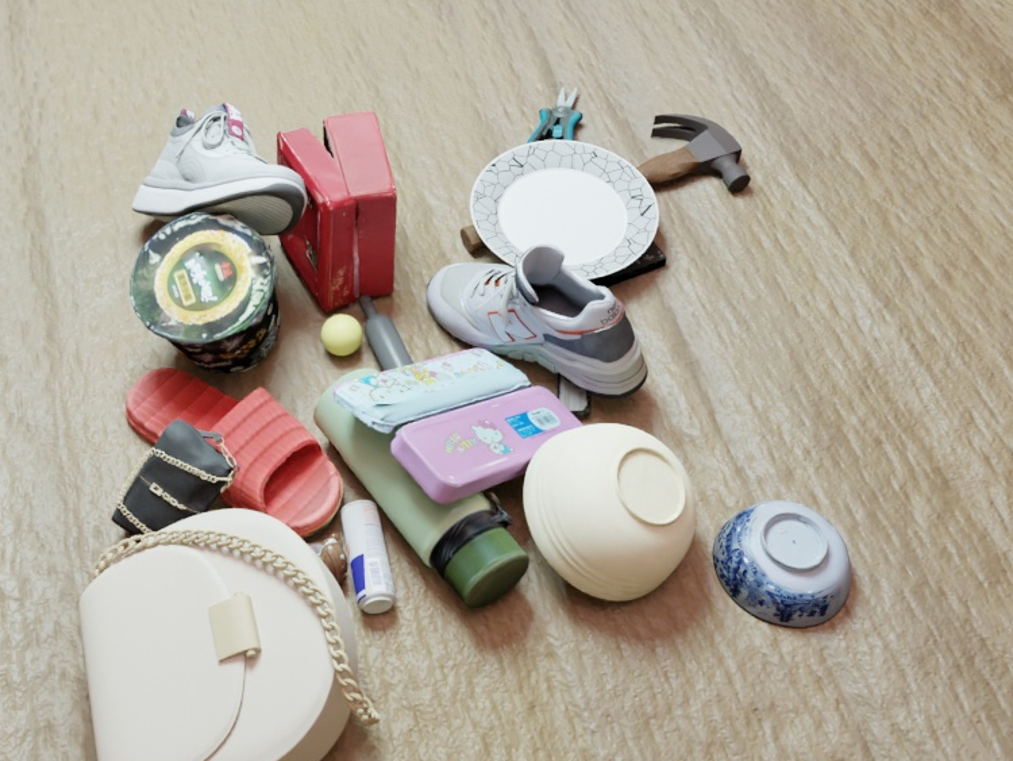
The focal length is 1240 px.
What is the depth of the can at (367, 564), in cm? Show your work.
Edges: (354, 500), (378, 615)
Physical span across the view ≈ 9.9 cm
Apparent span = √((378 - 354)² + (615 - 500)²) = 117 px
Depth = focal length × physical span / apparent span = 1240 × 9.9 / 117 = 104.9 cm
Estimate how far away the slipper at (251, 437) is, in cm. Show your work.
Edges: (147, 373), (334, 514)
Physical span across the view ≈ 21.2 cm
Apparent span = √((334 - 147)² + (514 - 373)²) = 234 px
Depth = focal length × physical span / apparent span = 1240 × 21.2 / 234 = 112.3 cm
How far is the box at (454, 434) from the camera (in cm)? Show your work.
Edges: (331, 396), (579, 425)
Physical span across the view ≈ 21.8 cm
Apparent span = √((579 - 331)² + (425 - 396)²) = 250 px
Depth = focal length × physical span / apparent span = 1240 × 21.8 / 250 = 108.1 cm
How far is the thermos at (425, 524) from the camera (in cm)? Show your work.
Edges: (328, 391), (512, 589)
Physical span across the view ≈ 23.3 cm
Apparent span = √((512 - 328)² + (589 - 391)²) = 270 px
Depth = focal length × physical span / apparent span = 1240 × 23.3 / 270 = 107.0 cm
